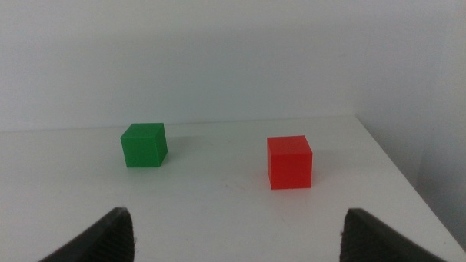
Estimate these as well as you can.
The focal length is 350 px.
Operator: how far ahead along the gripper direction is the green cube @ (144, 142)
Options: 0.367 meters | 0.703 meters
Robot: 0.367 meters
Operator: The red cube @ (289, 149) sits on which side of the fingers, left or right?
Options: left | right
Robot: right
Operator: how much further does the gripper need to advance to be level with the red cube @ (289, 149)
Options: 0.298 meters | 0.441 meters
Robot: 0.298 meters
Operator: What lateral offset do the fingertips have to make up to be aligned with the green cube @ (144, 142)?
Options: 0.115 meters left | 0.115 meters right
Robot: 0.115 meters left
